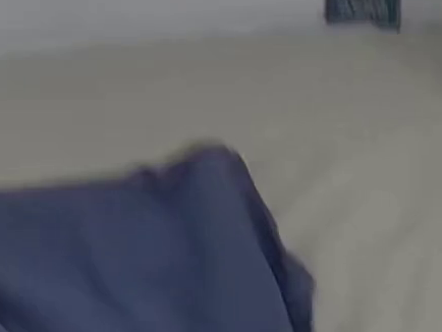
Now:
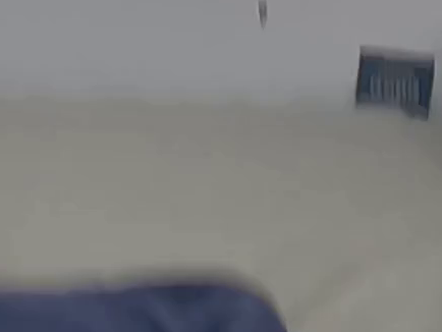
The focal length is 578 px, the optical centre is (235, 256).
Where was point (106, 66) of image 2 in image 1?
[78, 21]
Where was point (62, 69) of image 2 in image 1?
[36, 30]
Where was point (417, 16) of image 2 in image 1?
out of view
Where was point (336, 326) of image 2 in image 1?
[320, 209]
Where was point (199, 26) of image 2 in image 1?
out of view
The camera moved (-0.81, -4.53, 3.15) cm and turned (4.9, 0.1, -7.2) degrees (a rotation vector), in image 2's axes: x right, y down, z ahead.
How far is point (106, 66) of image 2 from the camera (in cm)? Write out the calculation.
In image 1: (78, 21)
Lens distortion: too large to triangulate
Estimated depth ≈ 119.1 cm
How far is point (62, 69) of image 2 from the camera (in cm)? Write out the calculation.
In image 1: (36, 30)
Lens distortion: too large to triangulate
Estimated depth ≈ 118.6 cm
